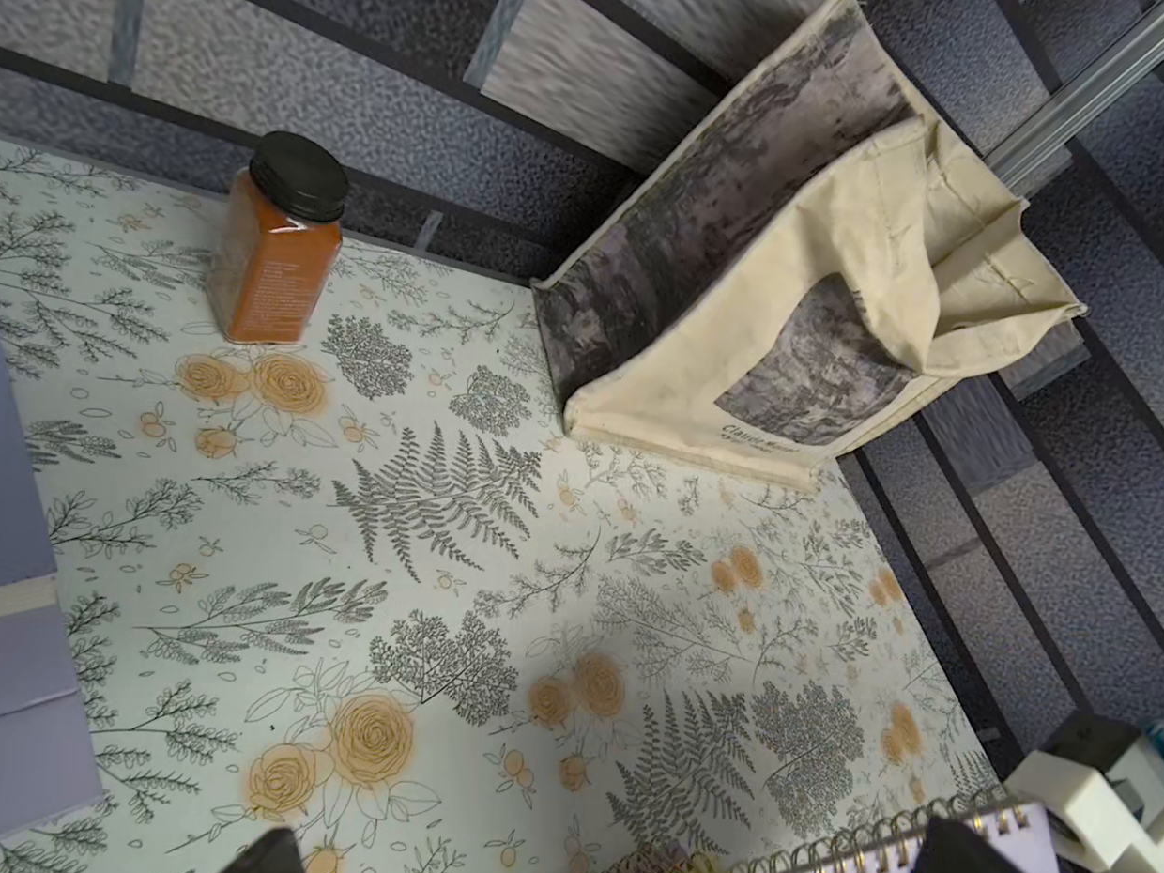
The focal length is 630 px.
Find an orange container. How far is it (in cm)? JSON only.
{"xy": [282, 223], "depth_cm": 30.9}
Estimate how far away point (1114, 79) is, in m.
0.640
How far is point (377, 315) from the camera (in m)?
0.439
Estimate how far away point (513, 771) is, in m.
0.343
